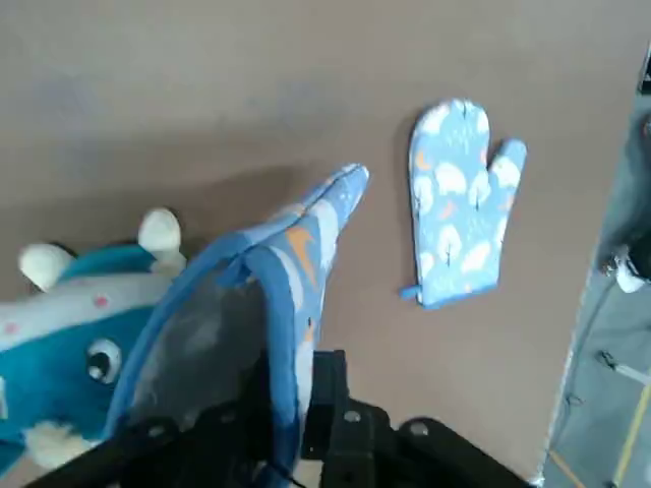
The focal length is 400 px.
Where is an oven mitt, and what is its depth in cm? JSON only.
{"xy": [462, 198], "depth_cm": 48.5}
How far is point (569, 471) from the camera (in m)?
2.606
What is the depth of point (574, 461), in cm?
259.4
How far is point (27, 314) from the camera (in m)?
0.214
